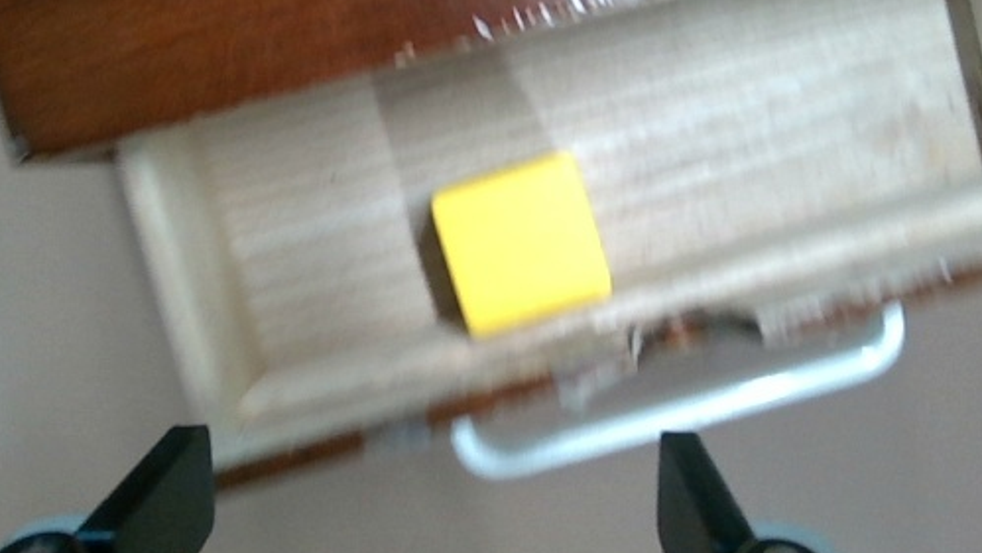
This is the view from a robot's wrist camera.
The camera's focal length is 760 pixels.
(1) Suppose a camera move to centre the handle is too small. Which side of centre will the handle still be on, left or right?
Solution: Right
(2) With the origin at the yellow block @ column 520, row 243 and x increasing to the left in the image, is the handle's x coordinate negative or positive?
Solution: Negative
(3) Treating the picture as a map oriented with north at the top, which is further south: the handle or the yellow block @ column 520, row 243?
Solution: The handle
